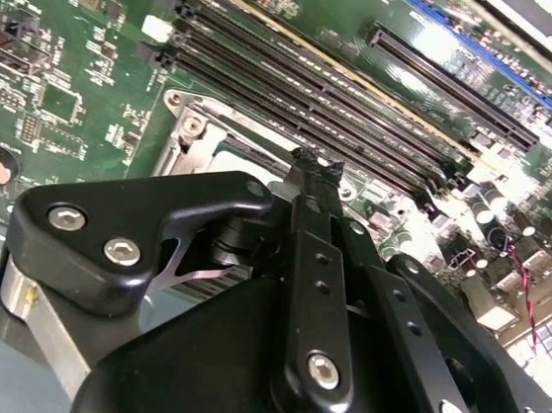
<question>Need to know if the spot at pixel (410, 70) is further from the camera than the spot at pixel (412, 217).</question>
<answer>No</answer>
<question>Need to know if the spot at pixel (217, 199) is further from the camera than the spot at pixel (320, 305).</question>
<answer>Yes</answer>
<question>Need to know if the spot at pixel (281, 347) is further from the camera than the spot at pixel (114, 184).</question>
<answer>No</answer>
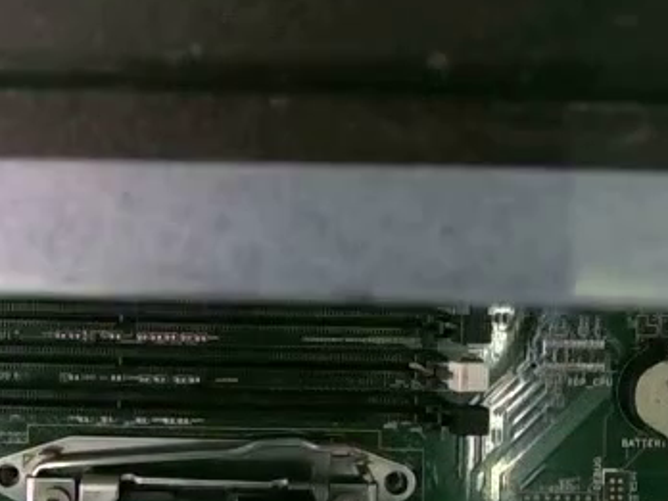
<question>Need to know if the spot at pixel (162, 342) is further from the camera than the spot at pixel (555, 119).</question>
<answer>Yes</answer>
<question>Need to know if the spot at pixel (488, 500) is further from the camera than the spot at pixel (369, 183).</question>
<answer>Yes</answer>
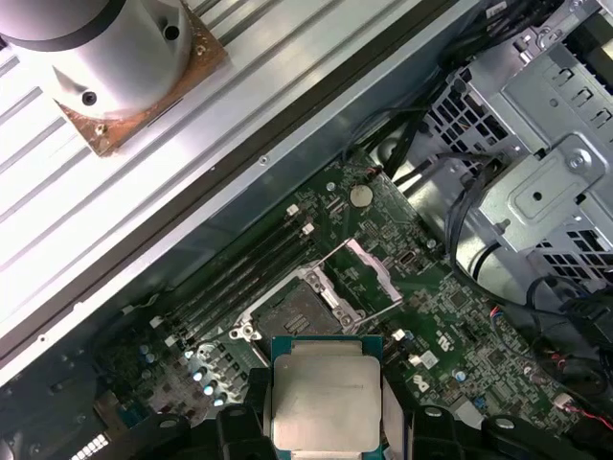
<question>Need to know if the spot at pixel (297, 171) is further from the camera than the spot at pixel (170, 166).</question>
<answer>No</answer>
